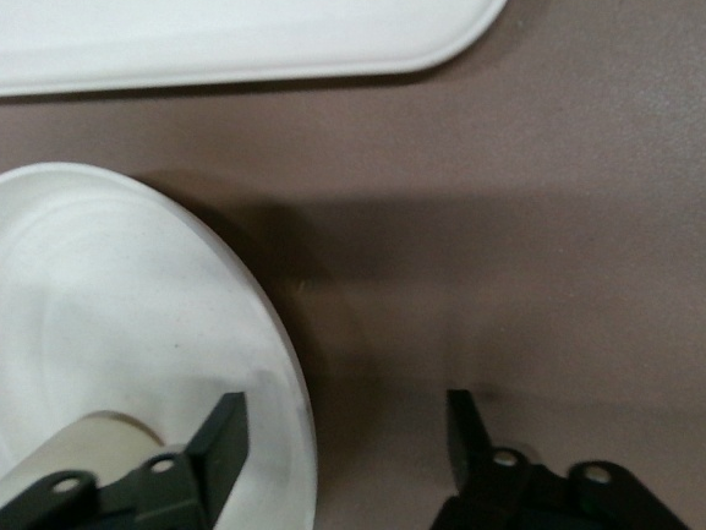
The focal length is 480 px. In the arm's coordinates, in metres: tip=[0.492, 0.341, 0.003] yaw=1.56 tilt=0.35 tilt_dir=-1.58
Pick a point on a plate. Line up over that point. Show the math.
Plate: at (120, 309)
Where the gripper would land: (354, 401)
Offset right in the image ≈ -0.097 m
Offset up in the image ≈ 0.029 m
Image right, in the arm's axes = (cos(yaw), sin(yaw)) = (cos(1.56), sin(1.56)) = (0.011, 1.000)
Image up, in the arm's axes = (-sin(yaw), cos(yaw)) = (-1.000, 0.011)
Move = offset right · image right + offset up · image up = -0.097 · (0.011, 1.000) + 0.029 · (-1.000, 0.011) = (-0.030, -0.097) m
Target = tip + move = (0.492, 0.341) + (-0.030, -0.097) = (0.462, 0.244) m
Distance to move = √((-0.030)² + (-0.097)²) = 0.102 m
Lined up before moving (within 0.02 m)? 0.102 ≥ 0.02, so no
